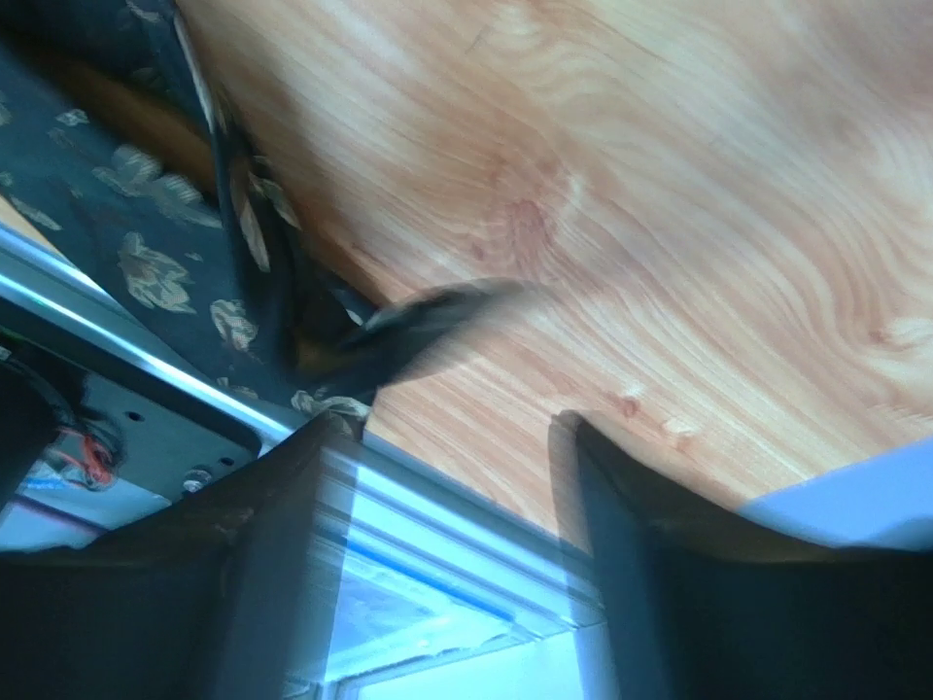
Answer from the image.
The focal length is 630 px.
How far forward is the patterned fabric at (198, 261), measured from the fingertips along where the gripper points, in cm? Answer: That'd be 5.3 cm.
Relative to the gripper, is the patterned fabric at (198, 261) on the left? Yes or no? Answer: yes
